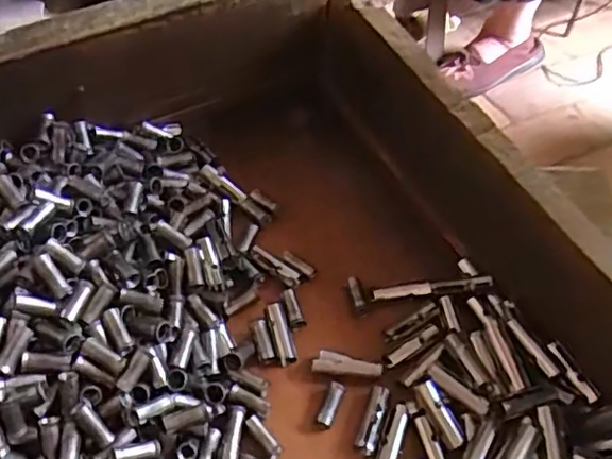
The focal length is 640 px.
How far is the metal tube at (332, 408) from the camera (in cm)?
36.3
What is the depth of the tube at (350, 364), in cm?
37.3
